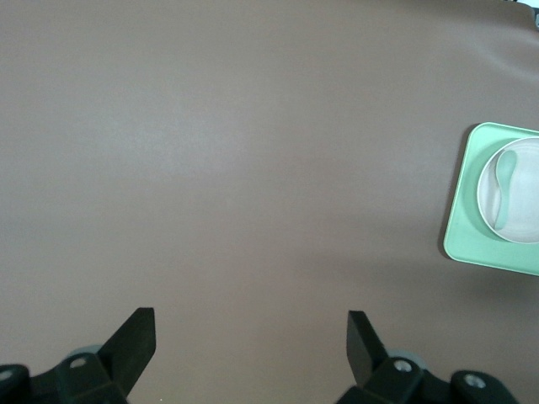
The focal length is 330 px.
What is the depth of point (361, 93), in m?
0.609
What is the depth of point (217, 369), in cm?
65.6
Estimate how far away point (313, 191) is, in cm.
62.5
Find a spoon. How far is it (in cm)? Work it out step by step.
Position in the image: (506, 164)
Edge pixels: (495, 229), (508, 150)
Span in the image = √((508 - 495)² + (229 - 150)²) = 80 px
Physical span ≈ 14.9 cm
Depth = focal length × physical span / span in the image = 330 × 14.9 / 80 = 61.5 cm
